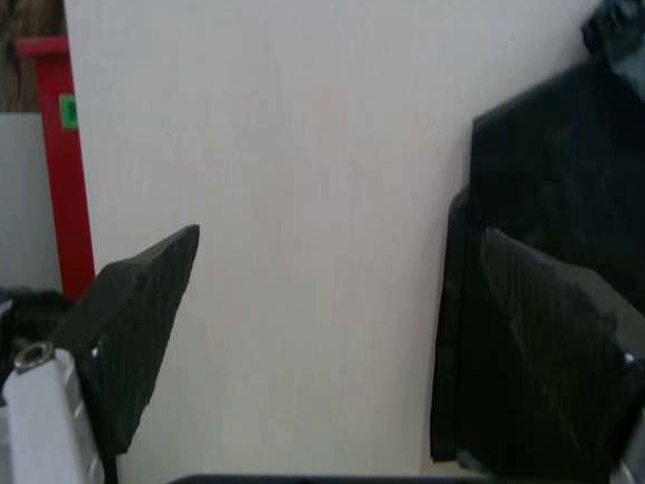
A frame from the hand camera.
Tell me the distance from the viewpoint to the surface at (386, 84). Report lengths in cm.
The distance between the lens and the surface at (386, 84) is 40.8 cm.
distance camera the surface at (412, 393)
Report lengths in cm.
Relative to the camera, the surface at (412, 393) sits at a depth of 49.3 cm.
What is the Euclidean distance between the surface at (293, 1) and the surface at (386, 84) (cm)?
In the real scene, the surface at (293, 1) and the surface at (386, 84) are separated by 12.4 cm, point to point.
